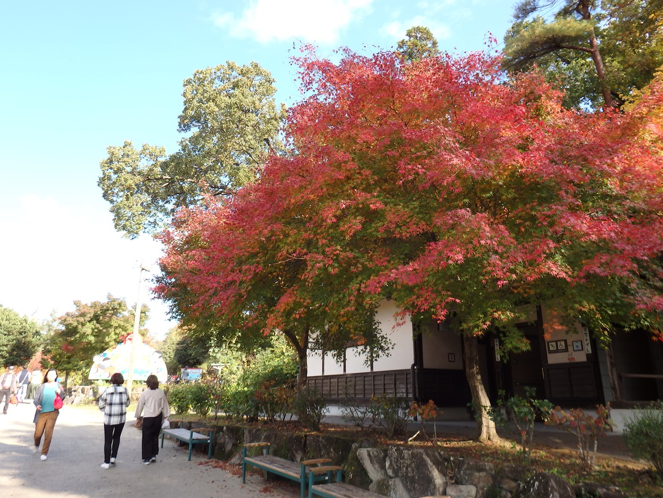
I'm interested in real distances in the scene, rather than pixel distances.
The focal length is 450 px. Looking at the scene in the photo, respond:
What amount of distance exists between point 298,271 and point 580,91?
43.6ft

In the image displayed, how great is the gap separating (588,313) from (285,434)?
6004mm

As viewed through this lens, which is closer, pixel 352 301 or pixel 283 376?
pixel 352 301

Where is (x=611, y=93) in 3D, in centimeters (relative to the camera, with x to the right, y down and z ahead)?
(916, -508, 1463)

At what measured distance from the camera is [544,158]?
6.15 meters

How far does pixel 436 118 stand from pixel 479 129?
0.68 m

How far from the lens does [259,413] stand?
38.2 ft

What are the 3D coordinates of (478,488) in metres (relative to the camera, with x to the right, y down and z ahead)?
(1.89, 3.08, 5.77)

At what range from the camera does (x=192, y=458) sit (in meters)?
10.2

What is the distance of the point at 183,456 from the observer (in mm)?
10344

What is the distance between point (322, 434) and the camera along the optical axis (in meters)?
8.33

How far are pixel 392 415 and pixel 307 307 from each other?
2756 millimetres

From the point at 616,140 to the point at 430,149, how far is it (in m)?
2.63

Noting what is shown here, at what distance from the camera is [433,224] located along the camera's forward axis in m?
6.49

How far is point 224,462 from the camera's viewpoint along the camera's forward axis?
32.6ft

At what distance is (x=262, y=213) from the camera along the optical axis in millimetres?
7723

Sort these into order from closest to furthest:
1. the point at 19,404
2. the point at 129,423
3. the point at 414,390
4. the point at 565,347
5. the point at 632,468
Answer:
1. the point at 632,468
2. the point at 565,347
3. the point at 414,390
4. the point at 129,423
5. the point at 19,404

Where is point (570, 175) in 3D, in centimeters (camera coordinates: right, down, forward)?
(317, -97, 595)

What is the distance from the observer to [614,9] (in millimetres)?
13938

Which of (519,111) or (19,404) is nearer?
(519,111)

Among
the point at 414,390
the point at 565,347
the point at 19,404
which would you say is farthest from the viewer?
the point at 19,404

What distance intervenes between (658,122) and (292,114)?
238 inches

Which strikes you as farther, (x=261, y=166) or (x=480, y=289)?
(x=261, y=166)
